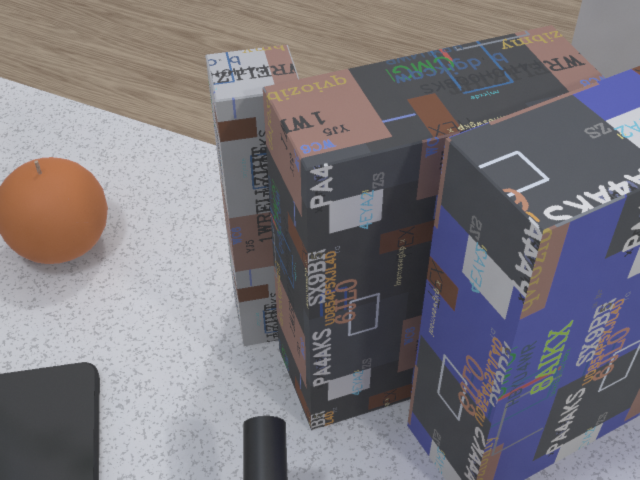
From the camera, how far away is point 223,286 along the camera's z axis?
22.80 inches

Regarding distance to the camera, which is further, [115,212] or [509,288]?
[115,212]

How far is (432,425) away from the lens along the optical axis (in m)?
0.466

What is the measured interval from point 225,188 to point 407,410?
17.9 cm

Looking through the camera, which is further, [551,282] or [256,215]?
[256,215]

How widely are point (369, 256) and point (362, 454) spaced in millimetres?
144

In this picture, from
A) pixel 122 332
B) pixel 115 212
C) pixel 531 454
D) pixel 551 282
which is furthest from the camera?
pixel 115 212

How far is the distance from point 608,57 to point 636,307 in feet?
4.980

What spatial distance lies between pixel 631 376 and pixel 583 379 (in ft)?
0.159

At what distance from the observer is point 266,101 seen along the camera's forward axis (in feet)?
1.283

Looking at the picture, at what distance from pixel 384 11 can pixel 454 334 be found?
175.6cm

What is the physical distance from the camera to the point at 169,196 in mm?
641

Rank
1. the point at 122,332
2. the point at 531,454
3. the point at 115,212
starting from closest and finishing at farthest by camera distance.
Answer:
the point at 531,454, the point at 122,332, the point at 115,212

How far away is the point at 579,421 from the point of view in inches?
18.09

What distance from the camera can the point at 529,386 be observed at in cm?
39.3

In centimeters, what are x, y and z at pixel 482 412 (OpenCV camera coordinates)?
(7.8, 8.3, 40.4)

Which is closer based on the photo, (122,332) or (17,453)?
(17,453)

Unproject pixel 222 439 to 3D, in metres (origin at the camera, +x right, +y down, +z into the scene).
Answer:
(-0.057, 0.118, 0.497)

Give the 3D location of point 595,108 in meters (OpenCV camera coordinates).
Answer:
(0.116, -0.055, 0.355)

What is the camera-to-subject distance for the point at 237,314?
0.562 meters

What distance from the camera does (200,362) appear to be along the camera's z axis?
535 mm

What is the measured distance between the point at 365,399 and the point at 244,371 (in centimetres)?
8.2

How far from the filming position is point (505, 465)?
447 mm
